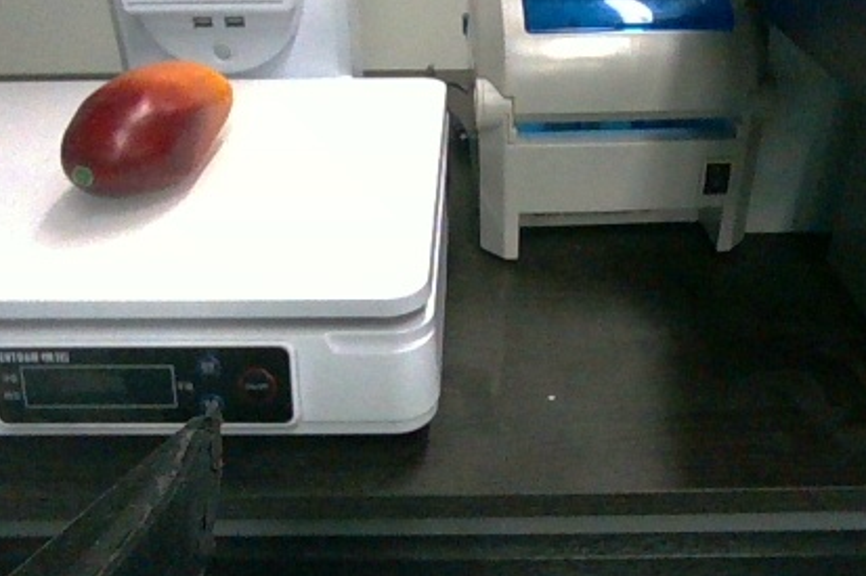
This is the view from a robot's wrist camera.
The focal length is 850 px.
Determine the physical width of the mango @ 143,135. Give it in metres. Digits only.
0.077
Guess how far the mango @ 143,135 is from the lens. Give it in metres. Digits only.
0.407
